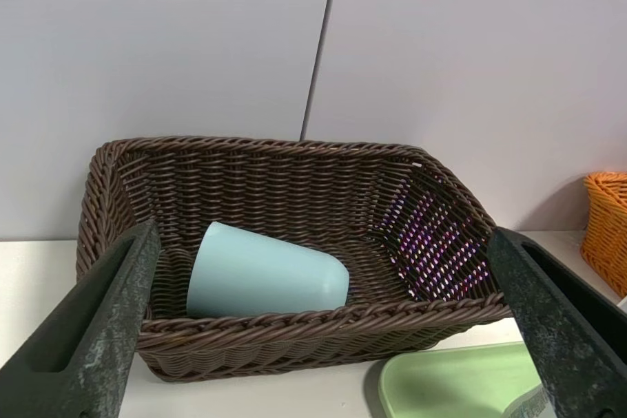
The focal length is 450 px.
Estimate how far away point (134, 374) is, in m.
0.314
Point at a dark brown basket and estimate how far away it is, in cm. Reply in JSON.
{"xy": [363, 200], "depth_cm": 43.2}
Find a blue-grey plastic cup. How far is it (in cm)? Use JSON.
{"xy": [259, 274], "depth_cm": 29.5}
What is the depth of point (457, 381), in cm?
34.8
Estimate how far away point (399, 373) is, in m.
0.342
